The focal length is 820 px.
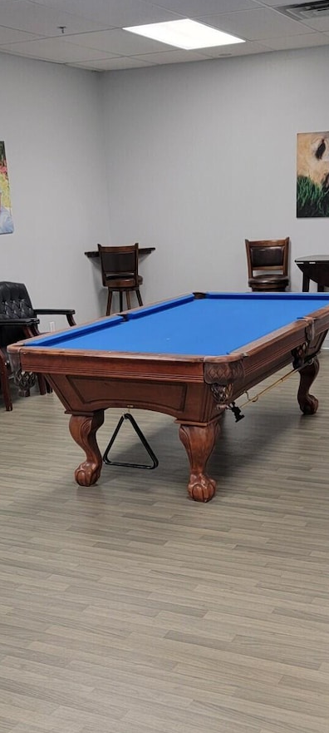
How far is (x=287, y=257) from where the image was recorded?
27.1 feet

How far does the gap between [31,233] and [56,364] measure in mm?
3954

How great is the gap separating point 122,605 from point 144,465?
1.71 metres

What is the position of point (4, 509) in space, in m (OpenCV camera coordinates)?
(-0.84, 0.75, 4.27)

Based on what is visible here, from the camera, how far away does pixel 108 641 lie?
9.35 feet

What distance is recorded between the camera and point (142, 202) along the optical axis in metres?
9.02

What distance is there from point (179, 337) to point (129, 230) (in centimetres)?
485

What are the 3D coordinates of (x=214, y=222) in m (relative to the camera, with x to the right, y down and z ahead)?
(0.52, -1.47, 8.67)

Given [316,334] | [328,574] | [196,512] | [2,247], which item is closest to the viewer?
[328,574]

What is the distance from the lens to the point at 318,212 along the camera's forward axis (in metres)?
8.13

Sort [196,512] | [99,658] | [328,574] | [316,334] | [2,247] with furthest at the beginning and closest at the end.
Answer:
1. [2,247]
2. [316,334]
3. [196,512]
4. [328,574]
5. [99,658]

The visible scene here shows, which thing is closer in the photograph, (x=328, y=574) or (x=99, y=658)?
(x=99, y=658)

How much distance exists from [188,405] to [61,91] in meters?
5.19

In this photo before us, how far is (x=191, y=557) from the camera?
3.53 meters

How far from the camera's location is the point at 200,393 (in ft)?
13.2

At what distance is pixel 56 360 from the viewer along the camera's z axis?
4164 millimetres

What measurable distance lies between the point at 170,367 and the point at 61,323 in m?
4.62

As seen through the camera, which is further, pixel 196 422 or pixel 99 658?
pixel 196 422

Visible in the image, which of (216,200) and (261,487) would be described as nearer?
(261,487)

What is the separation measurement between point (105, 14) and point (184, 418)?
326 cm

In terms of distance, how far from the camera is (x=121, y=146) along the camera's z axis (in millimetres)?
9034

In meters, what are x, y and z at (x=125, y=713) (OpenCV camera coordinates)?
(-0.12, 1.05, 2.42)

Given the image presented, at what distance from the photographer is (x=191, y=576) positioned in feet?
11.0
